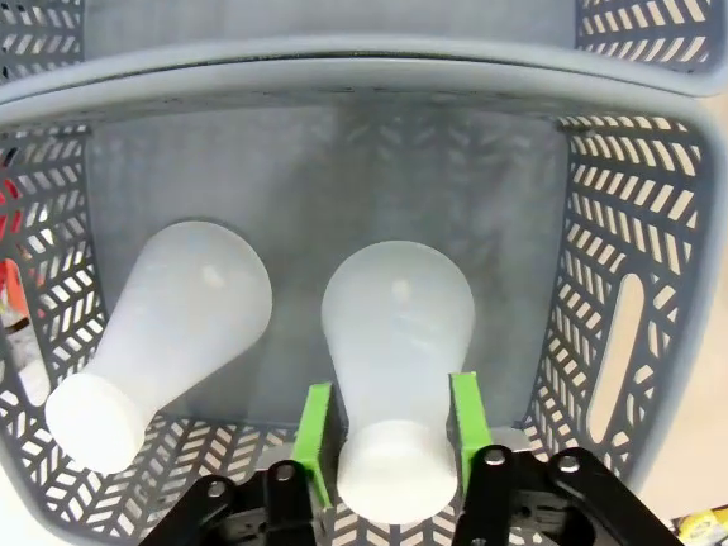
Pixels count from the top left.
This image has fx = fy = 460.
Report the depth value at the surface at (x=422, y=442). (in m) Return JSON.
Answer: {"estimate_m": 0.127}
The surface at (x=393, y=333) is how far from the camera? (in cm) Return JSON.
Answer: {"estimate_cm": 19.1}
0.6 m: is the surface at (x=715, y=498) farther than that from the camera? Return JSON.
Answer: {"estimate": false}
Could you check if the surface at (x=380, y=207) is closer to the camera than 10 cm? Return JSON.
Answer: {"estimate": false}
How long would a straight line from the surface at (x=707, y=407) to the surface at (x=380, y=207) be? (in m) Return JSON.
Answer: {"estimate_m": 0.307}
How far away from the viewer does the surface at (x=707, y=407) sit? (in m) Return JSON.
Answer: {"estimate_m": 0.286}
